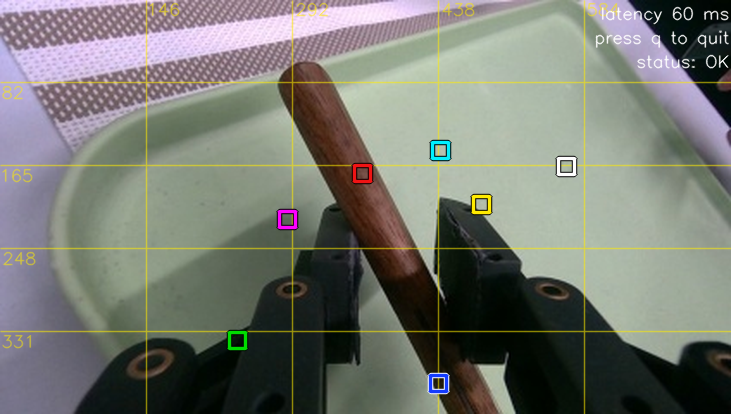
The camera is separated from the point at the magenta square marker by 11.4 cm.
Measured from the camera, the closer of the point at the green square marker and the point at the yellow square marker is the point at the green square marker.
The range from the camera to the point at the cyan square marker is 16.1 cm.
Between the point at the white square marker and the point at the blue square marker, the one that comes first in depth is the point at the blue square marker.
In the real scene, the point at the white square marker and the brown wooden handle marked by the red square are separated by 17.7 cm, point to point.
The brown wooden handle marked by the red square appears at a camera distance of 7.7 cm.
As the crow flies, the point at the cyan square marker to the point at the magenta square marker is 7.8 cm.
